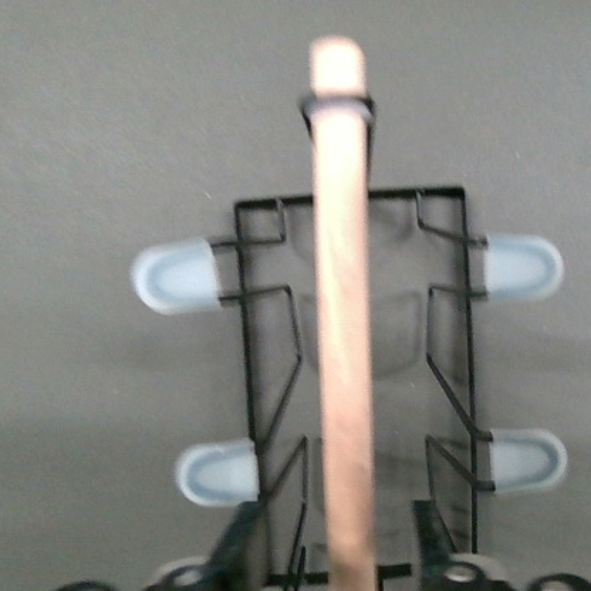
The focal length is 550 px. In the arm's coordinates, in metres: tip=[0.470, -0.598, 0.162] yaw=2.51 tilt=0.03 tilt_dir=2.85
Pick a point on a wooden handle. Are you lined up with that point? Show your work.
Wooden handle: pixel (345, 370)
Where the gripper would land: (339, 555)
Gap right in the image ≈ 0.004 m
Gap up in the image ≈ 0.056 m
Image right, in the arm's axes = (cos(yaw), sin(yaw)) = (cos(2.51), sin(2.51)) = (-0.807, 0.590)
Image up, in the arm's axes = (-sin(yaw), cos(yaw)) = (-0.590, -0.807)
Move = gap right × image right + gap up × image up = 0.004 × (-0.807, 0.590) + 0.056 × (-0.590, -0.807) = (-0.036, -0.043) m
New position = tip + move = (0.470, -0.598) + (-0.036, -0.043) = (0.434, -0.641) m
Distance to move = √((-0.036)² + (-0.043)²) = 0.056 m
Lined up (within 0.02 m)? 0.056 ≥ 0.02, so no
